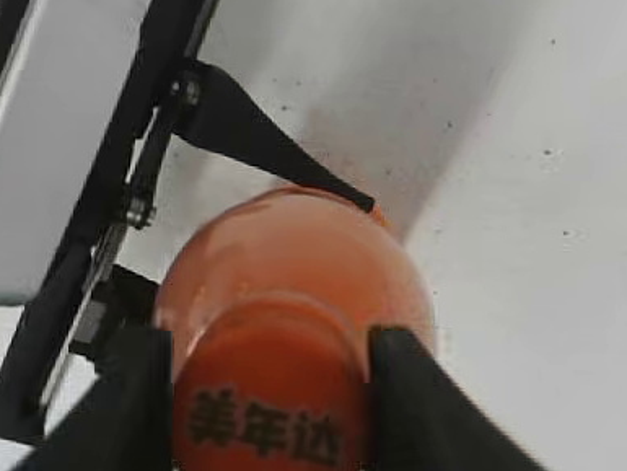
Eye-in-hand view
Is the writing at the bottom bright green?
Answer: No, the writing is dark, not bright green.
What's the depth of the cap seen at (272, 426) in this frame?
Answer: It's 11.4 centimeters away.
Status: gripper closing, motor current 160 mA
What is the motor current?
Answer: The motor current is 160 mA.
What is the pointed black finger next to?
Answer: The pointed black finger is next to the rounded orange object.
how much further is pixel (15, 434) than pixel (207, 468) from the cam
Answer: Roughly 12.5 centimeters farther from the camera.
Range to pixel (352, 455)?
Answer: It's roughly 11.4 centimeters from the lens.
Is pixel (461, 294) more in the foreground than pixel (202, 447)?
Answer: Nope
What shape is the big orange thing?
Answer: Rounded, like a dome
